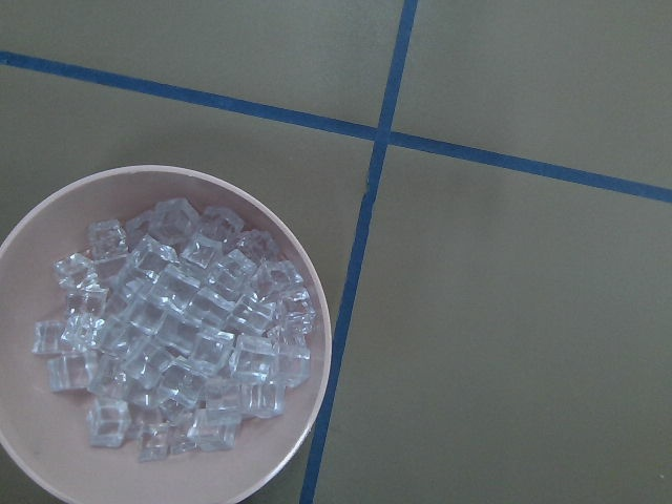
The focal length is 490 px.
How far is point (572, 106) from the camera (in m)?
0.370
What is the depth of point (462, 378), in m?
0.371
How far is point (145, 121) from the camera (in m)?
0.367
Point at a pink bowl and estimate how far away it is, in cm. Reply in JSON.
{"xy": [43, 424], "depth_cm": 30.0}
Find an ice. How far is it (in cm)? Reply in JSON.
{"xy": [108, 419], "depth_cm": 31.8}
